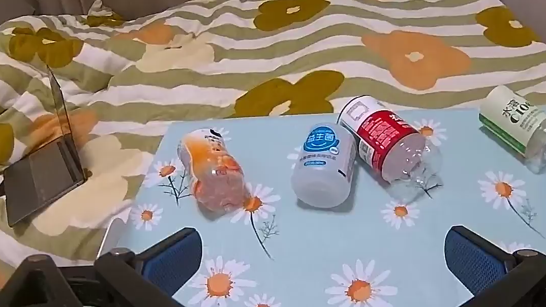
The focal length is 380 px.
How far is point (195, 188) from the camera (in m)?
0.366
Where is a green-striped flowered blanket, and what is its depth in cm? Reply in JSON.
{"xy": [433, 40], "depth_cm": 101.8}
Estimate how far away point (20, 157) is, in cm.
75.2
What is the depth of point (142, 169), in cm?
70.3
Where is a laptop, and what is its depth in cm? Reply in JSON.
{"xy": [46, 174], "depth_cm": 70.0}
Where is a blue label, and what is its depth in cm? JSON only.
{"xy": [320, 139], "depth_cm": 38.9}
